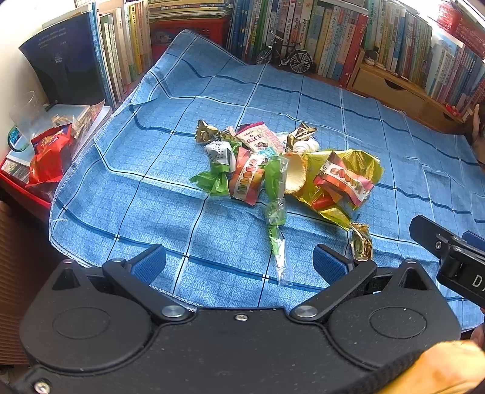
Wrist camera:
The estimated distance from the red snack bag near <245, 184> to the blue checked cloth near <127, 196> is 0.184 m.
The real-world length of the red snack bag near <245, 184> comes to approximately 0.071 m.
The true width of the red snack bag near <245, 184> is 0.041 m.
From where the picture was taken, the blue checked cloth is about 0.322 m away.
